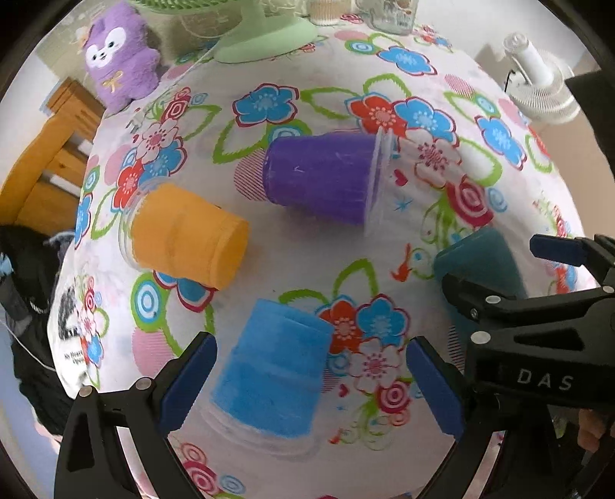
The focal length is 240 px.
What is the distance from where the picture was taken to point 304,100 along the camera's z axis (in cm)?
20.7

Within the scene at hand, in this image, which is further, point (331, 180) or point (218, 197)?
point (218, 197)

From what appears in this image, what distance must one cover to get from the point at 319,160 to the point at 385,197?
80 mm

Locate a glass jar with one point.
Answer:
[392,15]

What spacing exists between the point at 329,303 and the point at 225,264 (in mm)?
80

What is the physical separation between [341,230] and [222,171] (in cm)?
12.5

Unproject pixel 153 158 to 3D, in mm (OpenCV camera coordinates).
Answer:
(-186, -130, 214)

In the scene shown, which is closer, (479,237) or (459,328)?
(479,237)

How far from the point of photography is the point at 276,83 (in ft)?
0.71

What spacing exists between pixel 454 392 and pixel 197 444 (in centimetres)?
22.4

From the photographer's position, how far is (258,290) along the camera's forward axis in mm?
178

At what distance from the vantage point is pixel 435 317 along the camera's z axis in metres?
0.16

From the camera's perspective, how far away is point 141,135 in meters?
0.23

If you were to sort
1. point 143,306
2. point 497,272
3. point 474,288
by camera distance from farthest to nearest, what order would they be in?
point 143,306, point 497,272, point 474,288

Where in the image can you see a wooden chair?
(50, 153)

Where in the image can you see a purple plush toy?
(118, 57)

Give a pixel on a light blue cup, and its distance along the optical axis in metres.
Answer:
[275,368], 0.113 metres

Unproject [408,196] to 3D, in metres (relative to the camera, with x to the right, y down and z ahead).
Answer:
(0.083, -0.060, 0.181)

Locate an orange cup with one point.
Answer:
(188, 234)

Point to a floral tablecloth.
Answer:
(346, 249)

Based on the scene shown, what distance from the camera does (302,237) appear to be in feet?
0.60

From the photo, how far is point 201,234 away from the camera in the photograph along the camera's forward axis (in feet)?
0.44

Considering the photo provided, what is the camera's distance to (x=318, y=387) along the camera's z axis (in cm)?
12.4
